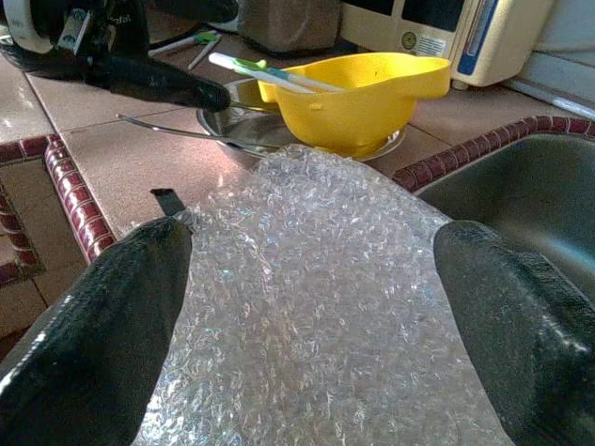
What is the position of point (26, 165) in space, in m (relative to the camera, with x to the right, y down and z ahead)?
(-0.220, -0.047, 0.299)

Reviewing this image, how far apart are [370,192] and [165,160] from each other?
171 millimetres

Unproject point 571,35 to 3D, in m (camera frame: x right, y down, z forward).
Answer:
(0.333, -0.228, 0.447)

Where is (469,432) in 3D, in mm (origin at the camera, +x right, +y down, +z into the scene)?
(55, 67, 119)

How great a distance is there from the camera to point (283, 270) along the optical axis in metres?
0.170

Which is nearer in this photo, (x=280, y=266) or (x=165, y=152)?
(x=280, y=266)

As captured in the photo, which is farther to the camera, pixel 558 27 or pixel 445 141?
pixel 558 27

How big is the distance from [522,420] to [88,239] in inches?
9.19

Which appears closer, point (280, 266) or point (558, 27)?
point (280, 266)

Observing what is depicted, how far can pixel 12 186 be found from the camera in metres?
0.301

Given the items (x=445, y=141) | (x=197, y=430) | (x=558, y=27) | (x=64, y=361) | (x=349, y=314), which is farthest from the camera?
(x=558, y=27)

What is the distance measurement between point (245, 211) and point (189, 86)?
0.318 ft

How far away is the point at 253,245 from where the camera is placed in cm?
18.2

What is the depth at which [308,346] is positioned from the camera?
142 mm

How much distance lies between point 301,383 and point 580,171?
430 millimetres

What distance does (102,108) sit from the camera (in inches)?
14.13

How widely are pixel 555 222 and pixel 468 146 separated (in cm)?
18.8

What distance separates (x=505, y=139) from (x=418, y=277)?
284mm

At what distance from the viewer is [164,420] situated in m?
0.130

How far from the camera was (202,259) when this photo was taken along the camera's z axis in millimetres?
177

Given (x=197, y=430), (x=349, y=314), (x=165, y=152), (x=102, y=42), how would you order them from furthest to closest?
(x=165, y=152), (x=102, y=42), (x=349, y=314), (x=197, y=430)

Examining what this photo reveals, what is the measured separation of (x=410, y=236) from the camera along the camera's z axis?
0.182 metres

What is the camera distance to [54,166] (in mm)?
284
